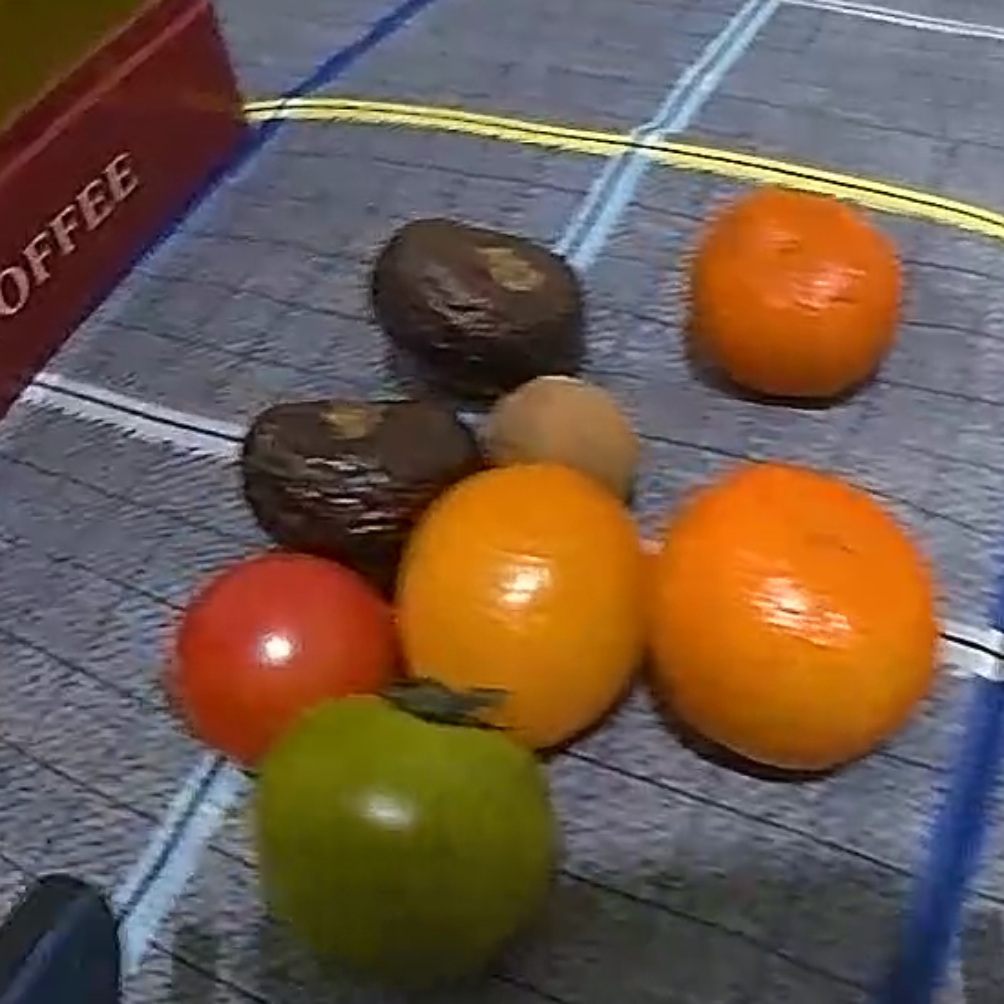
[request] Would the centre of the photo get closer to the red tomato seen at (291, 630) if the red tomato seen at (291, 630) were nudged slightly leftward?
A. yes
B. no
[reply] B. no
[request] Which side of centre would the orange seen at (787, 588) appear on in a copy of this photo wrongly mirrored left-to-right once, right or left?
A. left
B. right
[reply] A. left
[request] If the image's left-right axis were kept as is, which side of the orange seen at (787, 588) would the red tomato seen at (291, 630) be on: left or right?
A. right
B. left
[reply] B. left
